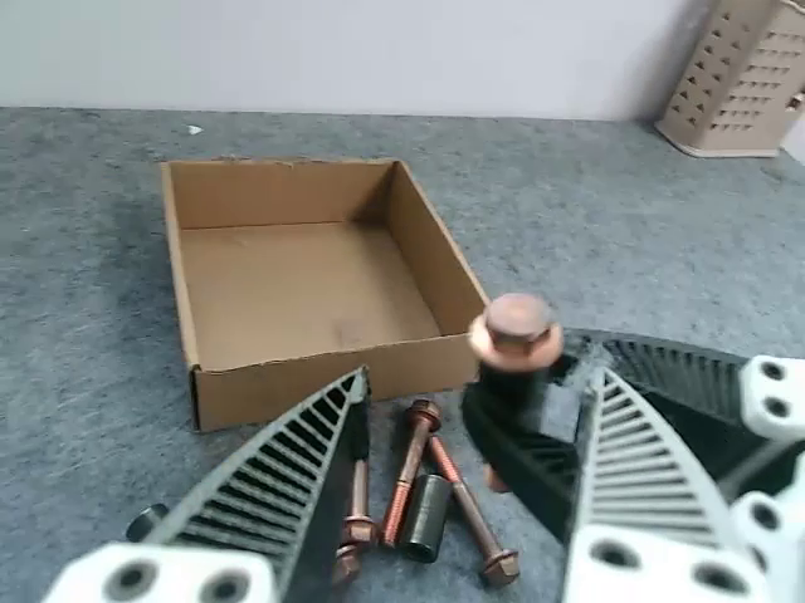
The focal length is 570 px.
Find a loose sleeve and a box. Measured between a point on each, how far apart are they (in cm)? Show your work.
Loose sleeve: at (428, 518), depth: about 24.5 cm
Box: at (315, 372), depth: about 25.5 cm
Gap in the image plane: about 7.9 cm
Depth gap = 25.5 - 24.5 = 1.0 cm
Total distance = sqrt(gap in the image plane^2 + depth gap^2) = sqrt(7.9^2 + 1.0^2) = 8.0 cm
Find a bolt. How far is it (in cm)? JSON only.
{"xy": [516, 333], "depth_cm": 12.1}
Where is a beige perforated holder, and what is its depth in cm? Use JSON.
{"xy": [743, 74], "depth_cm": 53.7}
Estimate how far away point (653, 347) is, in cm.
14.5
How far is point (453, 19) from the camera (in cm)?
48.0
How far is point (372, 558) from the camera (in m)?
0.24
